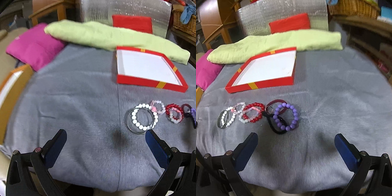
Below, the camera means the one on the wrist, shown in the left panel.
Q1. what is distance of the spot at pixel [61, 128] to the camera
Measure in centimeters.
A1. In this image, the depth of the spot at pixel [61, 128] is roughly 18.3 centimeters.

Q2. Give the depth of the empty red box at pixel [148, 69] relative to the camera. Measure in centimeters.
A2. Along the camera's viewing axis, the empty red box at pixel [148, 69] is 33.1 centimeters out.

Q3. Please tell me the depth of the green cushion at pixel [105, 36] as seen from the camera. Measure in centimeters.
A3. The camera is separated from the green cushion at pixel [105, 36] by 39.3 centimeters.

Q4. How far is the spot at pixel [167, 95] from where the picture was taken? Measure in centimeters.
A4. The distance from the camera to the spot at pixel [167, 95] is 24.4 centimeters.

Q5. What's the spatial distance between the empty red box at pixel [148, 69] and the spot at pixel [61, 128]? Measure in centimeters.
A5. Going straight from the empty red box at pixel [148, 69] to the spot at pixel [61, 128] covers 37.0 centimeters.

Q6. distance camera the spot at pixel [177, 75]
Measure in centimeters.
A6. The range from the camera to the spot at pixel [177, 75] is 29.6 centimeters.

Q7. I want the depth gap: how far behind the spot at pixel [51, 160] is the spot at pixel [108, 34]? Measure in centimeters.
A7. The additional distance from the camera to the spot at pixel [108, 34], beyond the spot at pixel [51, 160], is 34.1 centimeters.

